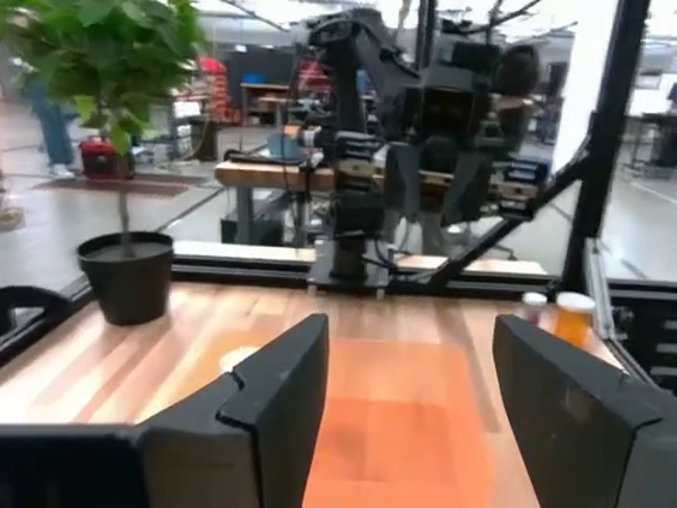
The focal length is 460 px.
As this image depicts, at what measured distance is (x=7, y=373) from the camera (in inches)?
21.19

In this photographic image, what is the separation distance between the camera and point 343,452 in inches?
16.48

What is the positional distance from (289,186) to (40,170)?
4840 millimetres

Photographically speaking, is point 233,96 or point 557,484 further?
point 233,96

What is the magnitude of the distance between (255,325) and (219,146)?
194.71 inches

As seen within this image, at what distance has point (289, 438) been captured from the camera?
7.4 cm

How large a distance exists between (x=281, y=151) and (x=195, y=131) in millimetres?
3637

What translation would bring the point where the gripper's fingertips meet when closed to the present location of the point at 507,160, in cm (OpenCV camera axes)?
(12.7, -10.1, 27.7)

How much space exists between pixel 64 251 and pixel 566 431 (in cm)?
381.9

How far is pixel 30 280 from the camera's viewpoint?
9.562 ft

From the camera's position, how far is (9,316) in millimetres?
638

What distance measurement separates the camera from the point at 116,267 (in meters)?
0.598

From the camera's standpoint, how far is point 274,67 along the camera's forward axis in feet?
15.645

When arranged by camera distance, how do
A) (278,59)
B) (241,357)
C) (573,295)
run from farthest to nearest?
(278,59), (573,295), (241,357)

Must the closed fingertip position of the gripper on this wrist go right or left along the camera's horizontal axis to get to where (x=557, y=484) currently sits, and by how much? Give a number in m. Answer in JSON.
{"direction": "right", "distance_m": 0.017}

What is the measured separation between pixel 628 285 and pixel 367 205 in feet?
1.539

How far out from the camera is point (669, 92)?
15.683ft

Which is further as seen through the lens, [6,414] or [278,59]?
[278,59]

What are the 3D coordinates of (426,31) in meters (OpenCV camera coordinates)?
(0.119, -0.297, 0.602)

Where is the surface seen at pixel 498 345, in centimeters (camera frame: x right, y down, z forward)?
(3.6, 2.1, 10.0)

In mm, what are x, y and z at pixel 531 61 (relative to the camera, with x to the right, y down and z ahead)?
(171, -171, 391)

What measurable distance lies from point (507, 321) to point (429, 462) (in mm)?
358

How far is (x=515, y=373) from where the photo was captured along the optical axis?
8.9cm

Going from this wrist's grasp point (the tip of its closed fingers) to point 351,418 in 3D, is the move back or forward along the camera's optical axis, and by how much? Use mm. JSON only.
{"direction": "forward", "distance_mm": 353}

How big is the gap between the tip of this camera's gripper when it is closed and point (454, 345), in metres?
0.515

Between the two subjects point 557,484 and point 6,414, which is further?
point 6,414

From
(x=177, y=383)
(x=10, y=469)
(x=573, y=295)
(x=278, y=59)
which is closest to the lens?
(x=10, y=469)
